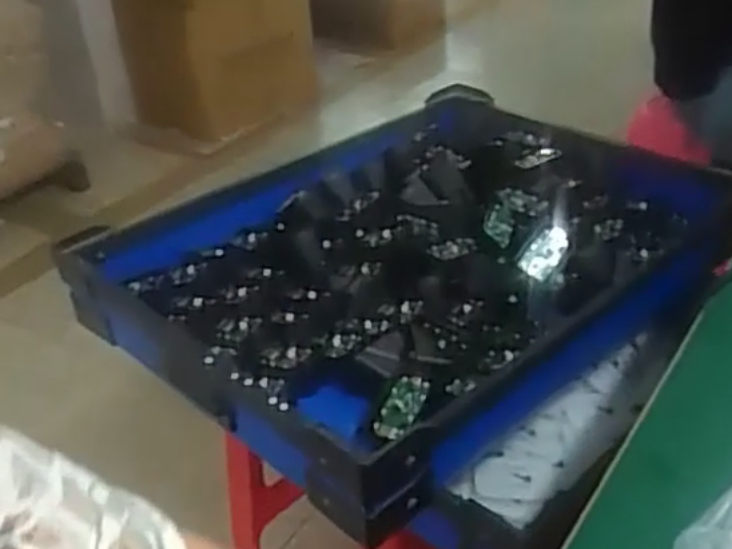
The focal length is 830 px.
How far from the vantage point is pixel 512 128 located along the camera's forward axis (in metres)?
1.047

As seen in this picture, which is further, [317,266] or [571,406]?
[317,266]

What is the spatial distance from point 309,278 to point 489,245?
0.631ft

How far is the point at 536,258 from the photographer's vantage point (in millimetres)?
840

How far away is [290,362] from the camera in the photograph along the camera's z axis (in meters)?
0.743

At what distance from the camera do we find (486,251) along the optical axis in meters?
0.866

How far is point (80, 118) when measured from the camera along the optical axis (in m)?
2.040

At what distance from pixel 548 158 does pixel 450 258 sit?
20.4 cm

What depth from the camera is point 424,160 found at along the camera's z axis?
1.005 metres

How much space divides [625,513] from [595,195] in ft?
1.881

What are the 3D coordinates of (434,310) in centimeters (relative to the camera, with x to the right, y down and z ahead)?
(7.0, 3.6, 81.4)

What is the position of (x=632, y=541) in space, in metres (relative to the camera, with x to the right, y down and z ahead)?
(0.125, 0.125, 0.381)

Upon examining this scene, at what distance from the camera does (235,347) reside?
76.4 centimetres

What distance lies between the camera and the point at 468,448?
0.650m

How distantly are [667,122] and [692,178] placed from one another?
0.366 m

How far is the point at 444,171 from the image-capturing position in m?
1.003

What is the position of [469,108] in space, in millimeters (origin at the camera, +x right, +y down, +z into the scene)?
(139, -218, 1096)

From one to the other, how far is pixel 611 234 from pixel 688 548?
1.957 ft

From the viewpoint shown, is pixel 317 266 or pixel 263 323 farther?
pixel 317 266

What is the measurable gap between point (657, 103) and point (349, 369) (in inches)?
32.17
